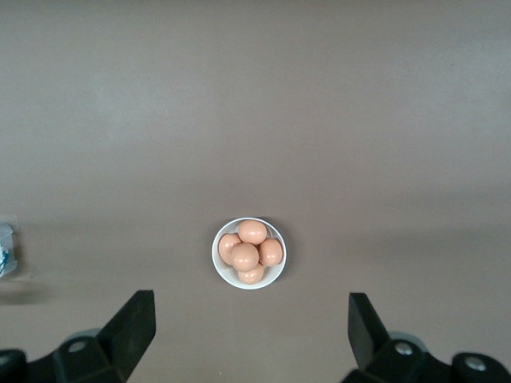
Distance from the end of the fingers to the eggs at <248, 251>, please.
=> That's about 13 inches.
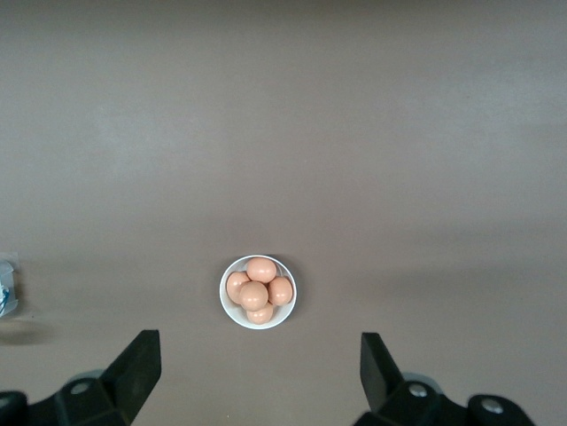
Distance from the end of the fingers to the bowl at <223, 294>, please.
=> That's about 15 inches.
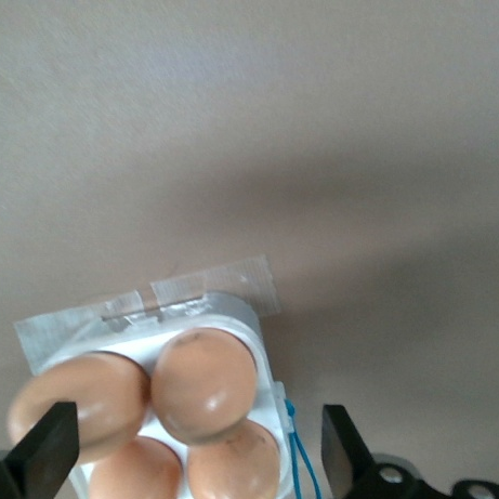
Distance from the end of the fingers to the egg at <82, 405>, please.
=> That's about 2 inches.
